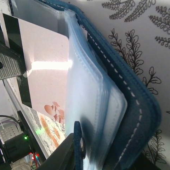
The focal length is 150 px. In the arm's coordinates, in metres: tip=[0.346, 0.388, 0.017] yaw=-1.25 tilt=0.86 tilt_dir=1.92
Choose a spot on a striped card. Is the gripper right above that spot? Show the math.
Striped card: pixel (46, 70)
Where the gripper would land: (99, 140)
Error right in the image: about -0.047 m
Error up in the image: about 0.036 m
Image right, in the arm's axes = (cos(yaw), sin(yaw)) = (cos(-1.25), sin(-1.25)) = (0.315, -0.949)
Image up, in the arm's axes = (-sin(yaw), cos(yaw)) = (0.949, 0.315)
Move = error right * image right + error up * image up = -0.047 * (0.315, -0.949) + 0.036 * (0.949, 0.315) = (0.019, 0.056) m
New position = tip + move = (0.346, 0.388) + (0.019, 0.056) = (0.365, 0.444) m
Length of the move = sqrt(0.019^2 + 0.056^2) = 0.059 m
Lined up (within 0.02 m)? 0.059 >= 0.02, so no
